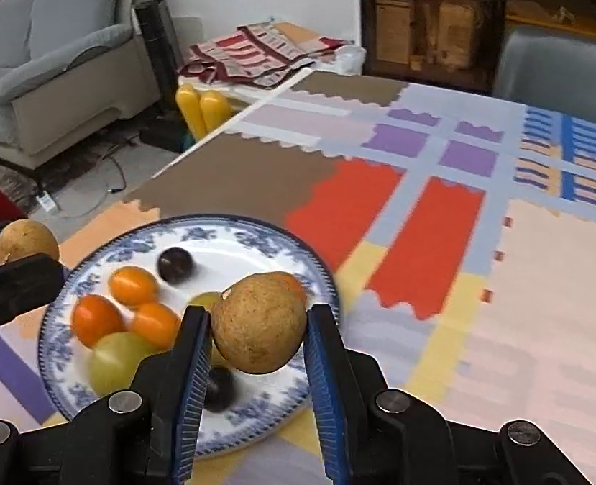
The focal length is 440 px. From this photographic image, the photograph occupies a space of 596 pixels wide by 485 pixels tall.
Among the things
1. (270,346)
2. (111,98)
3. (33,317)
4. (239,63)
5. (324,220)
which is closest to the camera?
(270,346)

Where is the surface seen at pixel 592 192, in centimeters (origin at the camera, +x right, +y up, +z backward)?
(32.0, 4.5, -40.0)

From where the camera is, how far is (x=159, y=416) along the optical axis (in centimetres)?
7.6

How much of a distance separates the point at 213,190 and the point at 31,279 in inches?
12.30

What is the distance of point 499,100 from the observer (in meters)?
0.577

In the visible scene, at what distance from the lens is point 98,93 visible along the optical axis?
5.875 ft

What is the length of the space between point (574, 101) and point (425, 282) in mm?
464

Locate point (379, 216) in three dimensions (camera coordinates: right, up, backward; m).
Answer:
(0.073, 0.023, -0.393)

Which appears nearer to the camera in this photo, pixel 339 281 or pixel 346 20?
pixel 339 281

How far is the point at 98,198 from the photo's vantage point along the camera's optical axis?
1.733 metres

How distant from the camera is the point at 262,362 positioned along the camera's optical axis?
0.353ft

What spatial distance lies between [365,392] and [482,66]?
53.31 inches

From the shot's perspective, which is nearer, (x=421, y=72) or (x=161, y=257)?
(x=161, y=257)

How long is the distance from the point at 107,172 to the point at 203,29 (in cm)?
80.1

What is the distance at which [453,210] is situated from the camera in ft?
1.284

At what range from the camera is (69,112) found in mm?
1700

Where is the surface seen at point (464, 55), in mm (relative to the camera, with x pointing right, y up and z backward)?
(522, 555, -1201)

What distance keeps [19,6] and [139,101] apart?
1.192m

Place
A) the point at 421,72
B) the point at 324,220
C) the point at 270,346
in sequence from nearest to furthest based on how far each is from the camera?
the point at 270,346, the point at 324,220, the point at 421,72

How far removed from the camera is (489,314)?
11.78 inches

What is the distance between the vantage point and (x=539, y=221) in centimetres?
37.2

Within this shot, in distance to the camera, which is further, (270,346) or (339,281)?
(339,281)

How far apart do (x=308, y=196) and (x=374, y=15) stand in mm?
1052
